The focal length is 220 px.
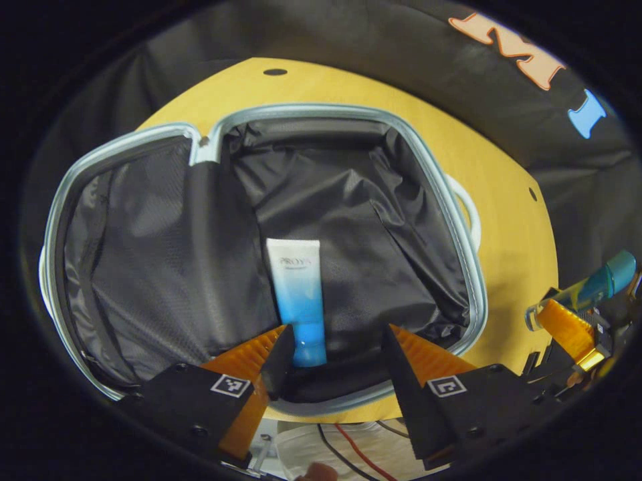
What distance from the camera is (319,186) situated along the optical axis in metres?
0.23

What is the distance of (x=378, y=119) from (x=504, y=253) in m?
0.35

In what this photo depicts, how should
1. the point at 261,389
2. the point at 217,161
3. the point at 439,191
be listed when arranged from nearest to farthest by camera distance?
the point at 261,389
the point at 217,161
the point at 439,191

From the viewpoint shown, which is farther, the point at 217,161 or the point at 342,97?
the point at 342,97

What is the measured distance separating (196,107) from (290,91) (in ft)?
0.57

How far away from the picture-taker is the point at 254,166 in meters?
0.22

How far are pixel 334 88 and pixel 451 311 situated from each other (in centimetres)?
48.2

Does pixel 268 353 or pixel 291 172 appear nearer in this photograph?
pixel 268 353

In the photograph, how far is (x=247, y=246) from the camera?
0.536 feet

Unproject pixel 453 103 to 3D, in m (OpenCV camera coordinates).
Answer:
(0.353, -0.437, 0.389)

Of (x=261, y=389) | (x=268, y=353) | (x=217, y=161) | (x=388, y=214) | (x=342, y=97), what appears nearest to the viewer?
(x=261, y=389)

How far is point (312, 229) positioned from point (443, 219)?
0.442 feet

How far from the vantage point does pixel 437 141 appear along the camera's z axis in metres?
0.35

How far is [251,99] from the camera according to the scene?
27.8 centimetres

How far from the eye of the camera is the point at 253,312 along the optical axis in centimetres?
14.2

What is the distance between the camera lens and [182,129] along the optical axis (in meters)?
0.16

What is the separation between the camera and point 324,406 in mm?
111

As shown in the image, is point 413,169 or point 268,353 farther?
point 413,169

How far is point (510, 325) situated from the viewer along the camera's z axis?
256mm

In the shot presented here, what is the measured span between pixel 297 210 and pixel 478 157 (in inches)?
18.70

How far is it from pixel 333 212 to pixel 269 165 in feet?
0.31

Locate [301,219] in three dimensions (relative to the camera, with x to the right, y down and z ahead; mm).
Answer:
(-19, -24, 210)

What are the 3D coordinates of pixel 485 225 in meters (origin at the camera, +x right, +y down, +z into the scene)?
(0.294, -0.033, 0.301)
